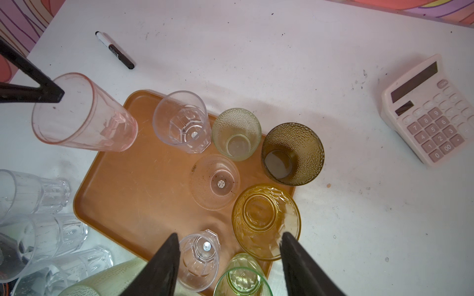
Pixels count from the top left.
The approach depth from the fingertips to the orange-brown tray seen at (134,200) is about 0.181 meters.
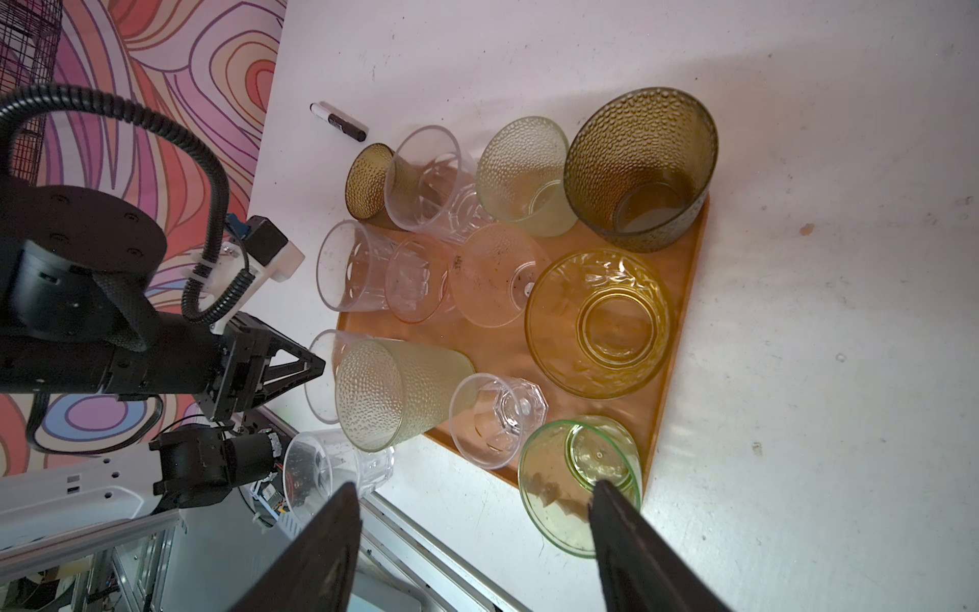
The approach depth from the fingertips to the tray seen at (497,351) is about 0.214 meters.
